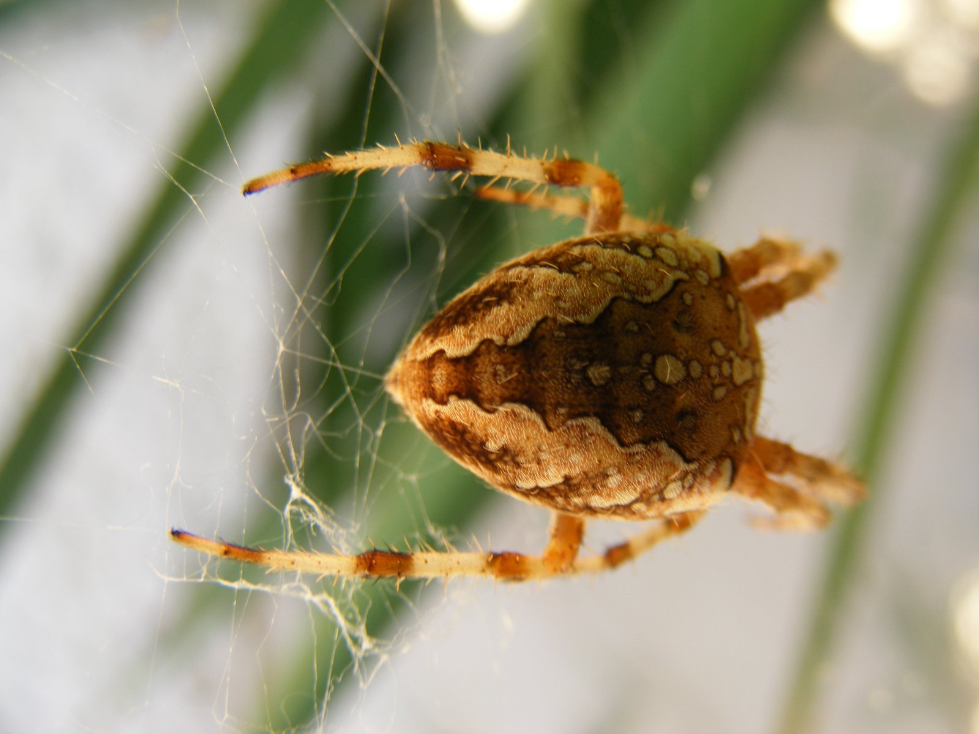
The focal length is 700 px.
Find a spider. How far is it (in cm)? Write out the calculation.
Pixel: (591, 379)
Edges: (175, 531), (861, 487)
Apparent size = √((861 - 175)² + (531 - 487)²) = 687 px
True size ≈ 2.7 cm
Distance from the camera = focal length × true size / apparent size = 700 × 2.7 / 687 = 2.8 cm
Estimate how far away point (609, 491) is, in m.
0.027
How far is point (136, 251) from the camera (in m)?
0.035
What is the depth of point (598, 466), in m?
0.027
